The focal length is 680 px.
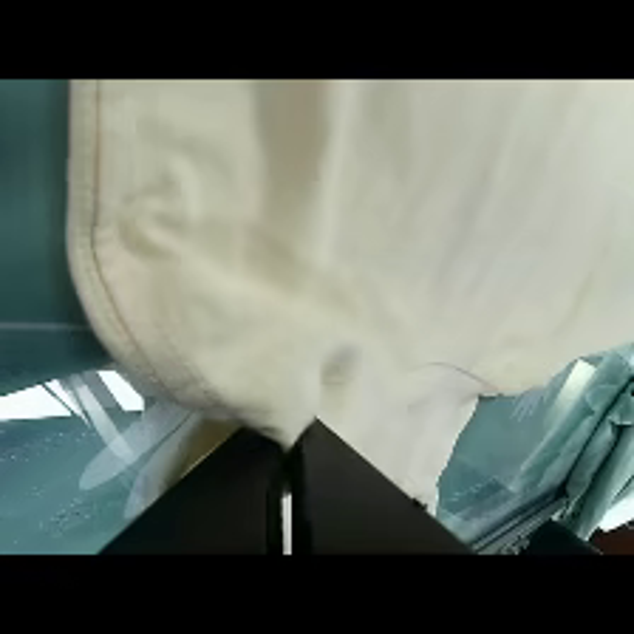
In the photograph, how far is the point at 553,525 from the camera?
695 millimetres

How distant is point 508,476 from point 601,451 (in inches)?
10.80

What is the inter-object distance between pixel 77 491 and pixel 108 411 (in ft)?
0.08

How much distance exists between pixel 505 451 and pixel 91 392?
1.208 ft

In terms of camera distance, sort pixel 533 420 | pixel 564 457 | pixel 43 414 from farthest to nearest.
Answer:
pixel 564 457, pixel 533 420, pixel 43 414

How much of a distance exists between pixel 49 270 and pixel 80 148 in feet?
0.08

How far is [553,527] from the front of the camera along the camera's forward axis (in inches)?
27.11

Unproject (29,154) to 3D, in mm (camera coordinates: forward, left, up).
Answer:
(116, 45, 30)

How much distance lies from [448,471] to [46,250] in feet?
1.02

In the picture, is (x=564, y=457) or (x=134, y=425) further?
(x=564, y=457)

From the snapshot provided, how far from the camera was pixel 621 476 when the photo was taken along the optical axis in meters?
0.75

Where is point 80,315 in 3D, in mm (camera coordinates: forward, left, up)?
(141, 45, 3)

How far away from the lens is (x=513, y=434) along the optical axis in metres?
0.46

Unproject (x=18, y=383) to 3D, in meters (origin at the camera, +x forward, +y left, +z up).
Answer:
(0.139, 0.057, -0.011)

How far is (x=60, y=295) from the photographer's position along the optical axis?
13.5 cm

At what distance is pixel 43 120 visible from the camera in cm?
11.4

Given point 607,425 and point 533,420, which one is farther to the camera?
point 607,425

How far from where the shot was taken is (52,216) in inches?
4.92

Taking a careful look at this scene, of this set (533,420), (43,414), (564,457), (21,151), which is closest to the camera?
(21,151)

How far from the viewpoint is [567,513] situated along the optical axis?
0.75 m

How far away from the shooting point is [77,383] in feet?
0.49

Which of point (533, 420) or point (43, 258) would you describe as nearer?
point (43, 258)
